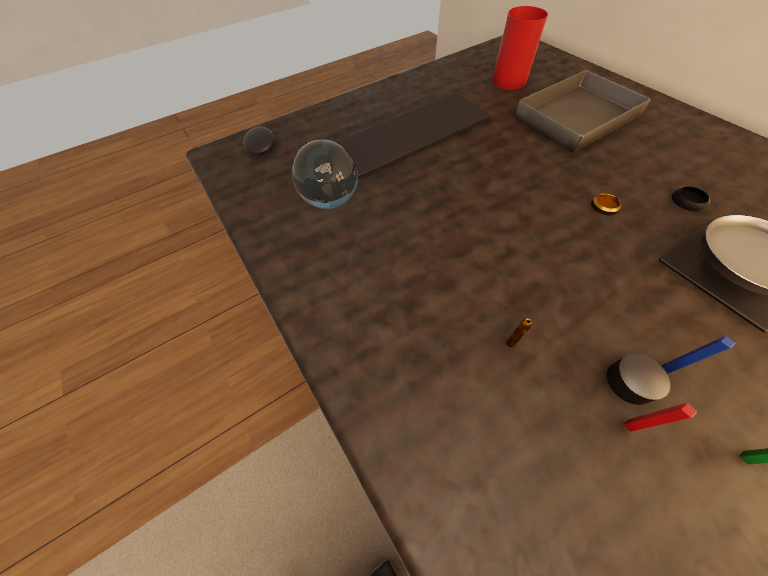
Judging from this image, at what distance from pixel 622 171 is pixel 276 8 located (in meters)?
4.295

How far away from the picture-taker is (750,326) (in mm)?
571

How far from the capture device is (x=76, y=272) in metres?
1.661

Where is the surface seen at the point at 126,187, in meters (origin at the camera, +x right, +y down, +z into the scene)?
(-1.645, -0.642, 2.013)

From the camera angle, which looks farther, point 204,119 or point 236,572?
point 204,119

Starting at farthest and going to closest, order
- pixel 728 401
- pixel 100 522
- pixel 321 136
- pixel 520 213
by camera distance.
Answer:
pixel 100 522, pixel 321 136, pixel 520 213, pixel 728 401

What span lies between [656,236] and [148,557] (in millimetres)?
1702

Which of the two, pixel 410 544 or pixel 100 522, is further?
pixel 100 522

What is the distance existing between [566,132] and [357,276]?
0.684 metres

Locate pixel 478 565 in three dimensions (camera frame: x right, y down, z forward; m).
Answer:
(0.123, 0.360, 0.409)

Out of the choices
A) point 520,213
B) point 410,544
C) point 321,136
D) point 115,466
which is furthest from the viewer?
point 115,466

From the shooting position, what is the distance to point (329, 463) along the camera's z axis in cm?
114.0

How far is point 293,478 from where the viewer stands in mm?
1119

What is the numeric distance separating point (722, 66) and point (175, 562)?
2.178m

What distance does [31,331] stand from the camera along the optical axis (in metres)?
1.482

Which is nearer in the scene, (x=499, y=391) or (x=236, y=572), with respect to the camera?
(x=499, y=391)

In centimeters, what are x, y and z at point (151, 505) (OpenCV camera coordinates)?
(-81.3, 76.0, 110.2)

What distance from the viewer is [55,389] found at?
4.369 ft

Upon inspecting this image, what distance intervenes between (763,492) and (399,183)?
82.4 centimetres

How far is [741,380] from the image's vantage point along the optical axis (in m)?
0.521

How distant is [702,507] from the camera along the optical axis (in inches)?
17.07

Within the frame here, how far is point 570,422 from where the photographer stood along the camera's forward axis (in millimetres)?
496

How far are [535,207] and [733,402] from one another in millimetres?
488
